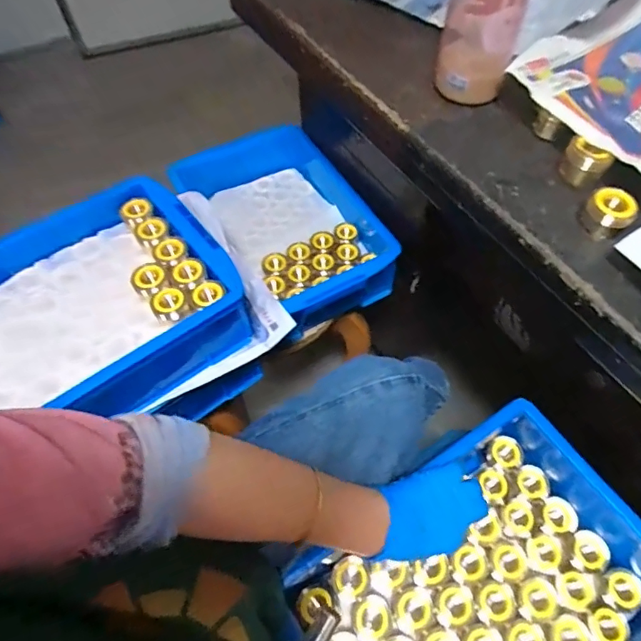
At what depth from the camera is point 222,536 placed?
37.4 centimetres

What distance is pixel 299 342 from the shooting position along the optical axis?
29.67 inches

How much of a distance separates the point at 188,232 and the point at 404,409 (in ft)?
1.096

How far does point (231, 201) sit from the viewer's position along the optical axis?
2.788ft

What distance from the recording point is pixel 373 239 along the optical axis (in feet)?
2.549

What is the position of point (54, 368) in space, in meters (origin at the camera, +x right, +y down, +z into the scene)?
(-0.276, 0.050, 0.532)

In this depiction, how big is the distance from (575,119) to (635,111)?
0.073 meters

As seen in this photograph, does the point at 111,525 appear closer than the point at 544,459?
Yes

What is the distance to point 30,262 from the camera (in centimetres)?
61.8

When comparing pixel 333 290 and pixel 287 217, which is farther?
pixel 287 217

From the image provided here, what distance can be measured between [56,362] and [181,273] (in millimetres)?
157

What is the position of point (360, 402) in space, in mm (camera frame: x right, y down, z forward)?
(39, 77, 458)

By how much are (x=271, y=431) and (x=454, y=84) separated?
0.399 metres

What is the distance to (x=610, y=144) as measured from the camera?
1.394 ft

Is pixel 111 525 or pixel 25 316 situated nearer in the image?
pixel 111 525

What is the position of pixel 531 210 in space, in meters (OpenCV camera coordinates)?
(0.195, -0.102, 0.432)

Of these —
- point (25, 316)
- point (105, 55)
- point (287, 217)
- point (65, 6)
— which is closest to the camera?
point (25, 316)

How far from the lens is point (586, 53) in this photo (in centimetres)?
50.4

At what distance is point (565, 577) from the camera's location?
0.498 m

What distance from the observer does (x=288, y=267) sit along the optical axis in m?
0.742

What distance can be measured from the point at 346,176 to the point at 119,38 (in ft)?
4.580

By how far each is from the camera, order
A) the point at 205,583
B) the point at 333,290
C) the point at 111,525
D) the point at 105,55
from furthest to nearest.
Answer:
the point at 105,55 > the point at 333,290 > the point at 205,583 > the point at 111,525

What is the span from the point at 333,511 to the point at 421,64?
478 millimetres
